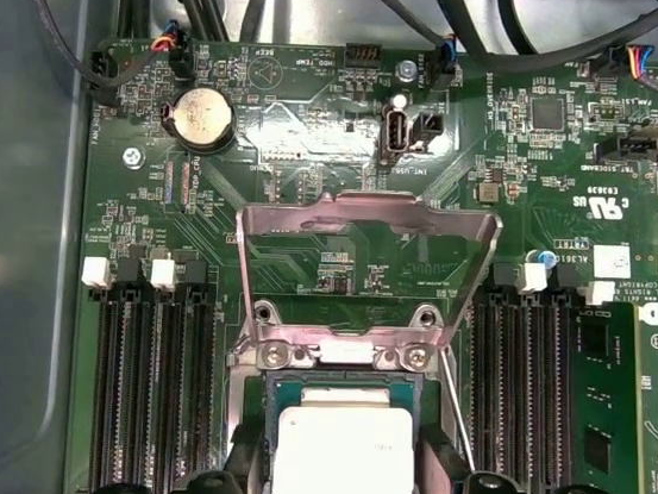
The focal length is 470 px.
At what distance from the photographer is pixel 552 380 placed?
0.519 ft

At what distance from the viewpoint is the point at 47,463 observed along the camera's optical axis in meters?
0.14

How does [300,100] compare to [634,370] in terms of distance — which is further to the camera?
[300,100]

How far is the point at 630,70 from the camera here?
160 mm

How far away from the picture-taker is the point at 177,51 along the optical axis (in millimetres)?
150

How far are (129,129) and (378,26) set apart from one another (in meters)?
0.10

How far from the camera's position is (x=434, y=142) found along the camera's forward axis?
16.9 centimetres

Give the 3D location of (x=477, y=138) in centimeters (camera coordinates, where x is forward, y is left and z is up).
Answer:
(17.0, -5.3, 3.9)

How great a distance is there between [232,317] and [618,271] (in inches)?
5.35

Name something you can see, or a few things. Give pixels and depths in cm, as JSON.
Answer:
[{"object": "green motherboard", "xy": [330, 170], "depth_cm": 16.5}, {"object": "cpu", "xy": [342, 449], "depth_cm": 14.8}, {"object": "raised metal load plate", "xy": [365, 266], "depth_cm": 16.3}]

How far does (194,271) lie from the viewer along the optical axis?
141 millimetres

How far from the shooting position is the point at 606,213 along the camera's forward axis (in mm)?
170

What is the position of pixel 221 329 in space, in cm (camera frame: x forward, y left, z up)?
(15.7, 3.6, -2.7)

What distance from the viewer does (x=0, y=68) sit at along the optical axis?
11.6 centimetres

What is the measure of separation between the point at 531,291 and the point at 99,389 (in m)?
0.14

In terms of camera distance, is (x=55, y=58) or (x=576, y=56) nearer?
(x=55, y=58)

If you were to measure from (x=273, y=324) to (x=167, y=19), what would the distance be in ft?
0.41

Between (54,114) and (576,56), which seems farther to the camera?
(576,56)
